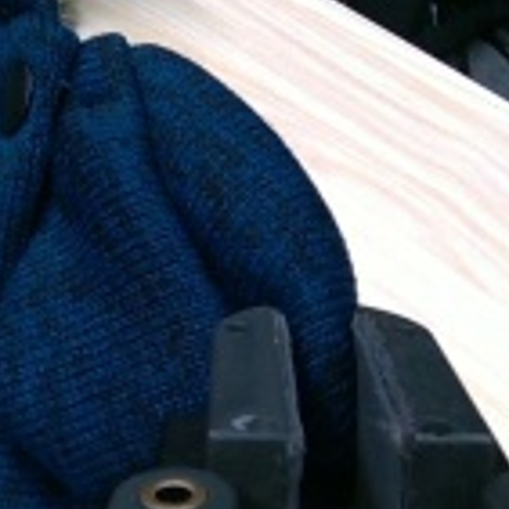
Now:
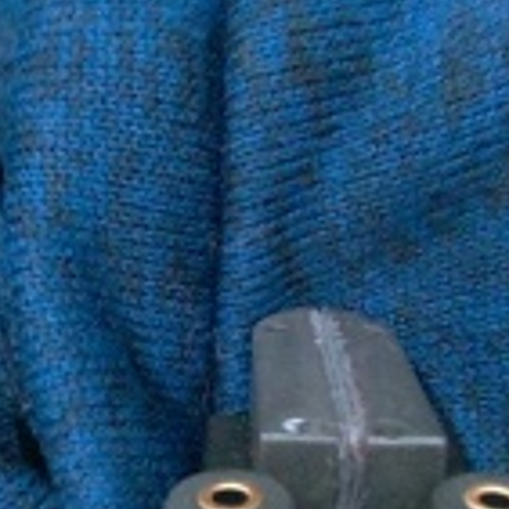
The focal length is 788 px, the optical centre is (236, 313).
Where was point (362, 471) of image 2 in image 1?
moved
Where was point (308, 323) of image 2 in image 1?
moved
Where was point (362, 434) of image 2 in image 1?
moved
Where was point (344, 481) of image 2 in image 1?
moved
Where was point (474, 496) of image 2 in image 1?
on the gripper
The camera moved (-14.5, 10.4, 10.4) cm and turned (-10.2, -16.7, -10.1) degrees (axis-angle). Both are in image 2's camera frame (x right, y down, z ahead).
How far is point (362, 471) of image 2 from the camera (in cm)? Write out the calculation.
In image 1: it moved, so can't triangulate
Estimated depth ≈ 7.3 cm
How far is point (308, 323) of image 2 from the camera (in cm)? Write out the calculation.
In image 1: it moved, so can't triangulate
Estimated depth ≈ 9.6 cm
